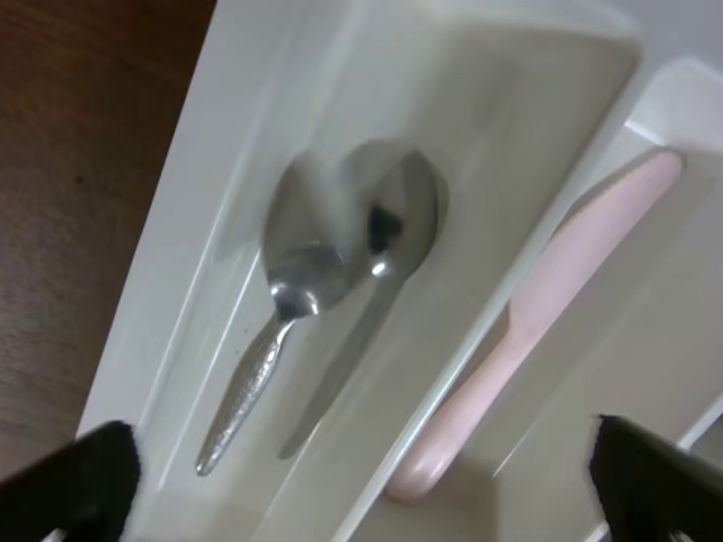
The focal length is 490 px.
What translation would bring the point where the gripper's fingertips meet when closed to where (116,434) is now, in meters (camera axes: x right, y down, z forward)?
(-0.045, -0.004, -0.007)

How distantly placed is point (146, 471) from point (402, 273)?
0.148 m

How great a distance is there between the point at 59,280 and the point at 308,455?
0.122 metres

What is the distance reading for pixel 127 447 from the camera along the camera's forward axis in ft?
0.302

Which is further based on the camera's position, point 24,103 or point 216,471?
point 216,471

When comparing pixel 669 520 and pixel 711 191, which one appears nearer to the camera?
pixel 669 520

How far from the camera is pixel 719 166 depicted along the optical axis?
0.152m

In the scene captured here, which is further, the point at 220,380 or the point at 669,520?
the point at 220,380

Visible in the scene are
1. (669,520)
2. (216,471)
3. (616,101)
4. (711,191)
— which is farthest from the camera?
(216,471)

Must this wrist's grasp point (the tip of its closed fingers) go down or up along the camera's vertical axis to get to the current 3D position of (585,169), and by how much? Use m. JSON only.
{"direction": "up", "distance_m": 0.059}

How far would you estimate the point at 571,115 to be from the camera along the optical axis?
12.6cm

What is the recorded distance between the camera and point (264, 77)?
11.0 cm

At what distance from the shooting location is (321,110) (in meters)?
0.159

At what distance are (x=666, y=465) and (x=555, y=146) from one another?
0.282 ft

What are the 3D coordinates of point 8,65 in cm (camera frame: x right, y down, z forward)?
(-11.1, -6.5, 15.5)

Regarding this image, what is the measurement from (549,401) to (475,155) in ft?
0.351

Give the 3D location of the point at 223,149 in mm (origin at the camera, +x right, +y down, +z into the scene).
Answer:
(-32, -29, 116)

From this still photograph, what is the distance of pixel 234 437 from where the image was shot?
212 millimetres

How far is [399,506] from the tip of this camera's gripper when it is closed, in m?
0.145

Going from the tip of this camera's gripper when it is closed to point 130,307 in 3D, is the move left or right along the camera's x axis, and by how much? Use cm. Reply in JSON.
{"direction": "left", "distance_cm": 6.3}

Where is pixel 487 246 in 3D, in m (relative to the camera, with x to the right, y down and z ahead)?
(0.038, -0.008, 0.148)

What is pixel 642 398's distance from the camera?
6.63 inches

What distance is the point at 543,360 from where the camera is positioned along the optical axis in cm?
19.4

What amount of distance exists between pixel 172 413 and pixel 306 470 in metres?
0.062

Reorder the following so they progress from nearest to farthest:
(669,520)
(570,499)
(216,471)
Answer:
(669,520) → (570,499) → (216,471)

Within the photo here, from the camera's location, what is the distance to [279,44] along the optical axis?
10.7cm

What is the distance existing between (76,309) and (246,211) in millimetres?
80
